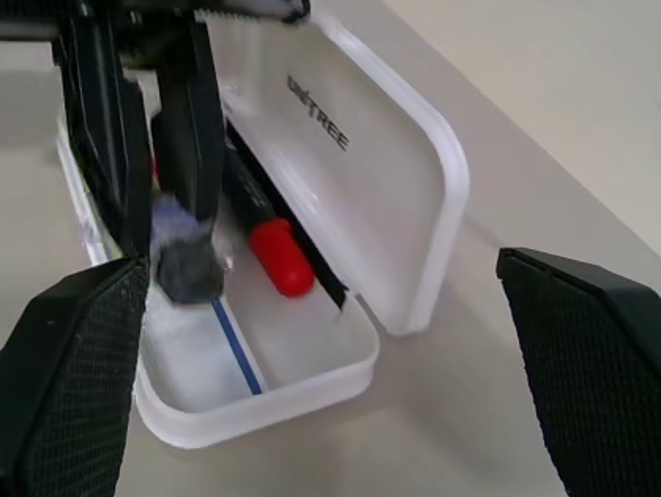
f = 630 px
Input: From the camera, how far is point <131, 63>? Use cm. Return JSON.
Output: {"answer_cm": 20.0}
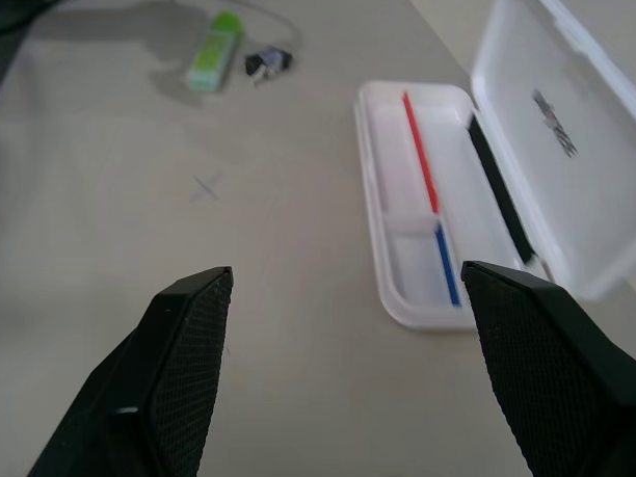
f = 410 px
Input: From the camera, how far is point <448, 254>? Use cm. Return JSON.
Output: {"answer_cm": 25.4}
